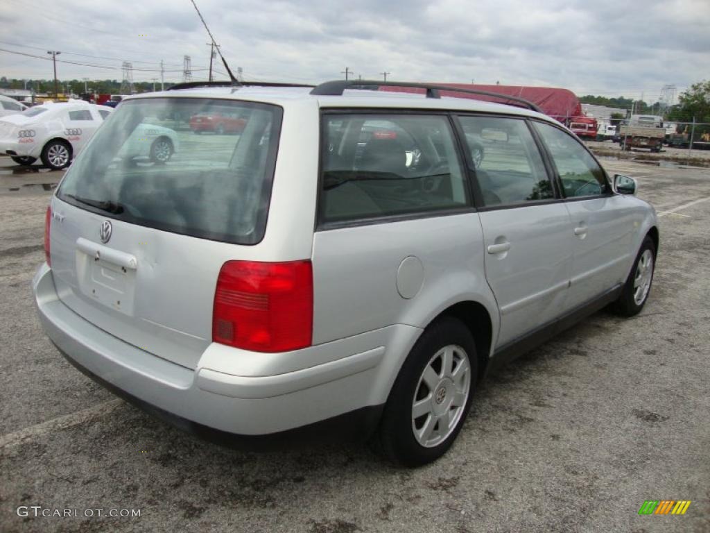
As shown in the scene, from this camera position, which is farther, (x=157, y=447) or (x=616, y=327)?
(x=616, y=327)

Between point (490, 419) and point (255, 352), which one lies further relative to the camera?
point (490, 419)

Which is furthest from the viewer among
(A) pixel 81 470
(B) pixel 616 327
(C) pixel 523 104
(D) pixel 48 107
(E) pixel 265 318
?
(D) pixel 48 107

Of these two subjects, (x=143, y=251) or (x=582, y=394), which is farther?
(x=582, y=394)

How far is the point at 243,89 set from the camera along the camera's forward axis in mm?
2645

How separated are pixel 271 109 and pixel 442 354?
1.27 m

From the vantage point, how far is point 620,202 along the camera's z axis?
13.9ft

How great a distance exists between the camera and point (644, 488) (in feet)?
8.56

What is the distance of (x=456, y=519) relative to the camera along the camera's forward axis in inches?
93.4

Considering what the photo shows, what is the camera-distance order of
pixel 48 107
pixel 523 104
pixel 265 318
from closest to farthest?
pixel 265 318 < pixel 523 104 < pixel 48 107

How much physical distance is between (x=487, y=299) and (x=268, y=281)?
1221 mm

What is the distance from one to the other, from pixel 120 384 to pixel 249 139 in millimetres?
1074

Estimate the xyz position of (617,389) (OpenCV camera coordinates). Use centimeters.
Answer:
(157, 73, 359)

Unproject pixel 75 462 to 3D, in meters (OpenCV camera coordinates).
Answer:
(-1.23, 0.86, 2.64)

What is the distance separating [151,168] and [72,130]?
1296 centimetres

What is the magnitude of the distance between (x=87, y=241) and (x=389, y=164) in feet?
4.27

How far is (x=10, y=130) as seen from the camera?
44.0 feet

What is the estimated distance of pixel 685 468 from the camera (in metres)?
2.77

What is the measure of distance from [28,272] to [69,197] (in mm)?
3160

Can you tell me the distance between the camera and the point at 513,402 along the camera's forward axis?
11.1ft

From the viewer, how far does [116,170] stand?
2.64 meters

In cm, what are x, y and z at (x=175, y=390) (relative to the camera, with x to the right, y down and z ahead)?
(-64, 44, 212)

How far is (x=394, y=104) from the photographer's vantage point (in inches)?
103
